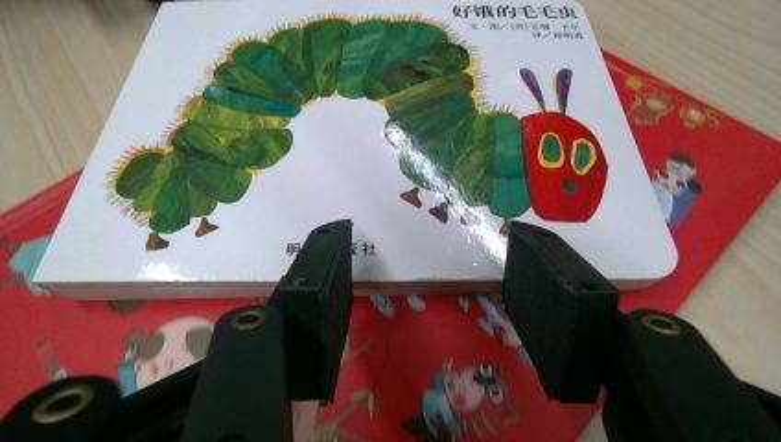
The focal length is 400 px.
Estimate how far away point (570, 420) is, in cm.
10.2
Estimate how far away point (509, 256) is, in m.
0.092
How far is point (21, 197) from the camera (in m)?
0.154
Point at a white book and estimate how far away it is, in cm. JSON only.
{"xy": [369, 139], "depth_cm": 12.6}
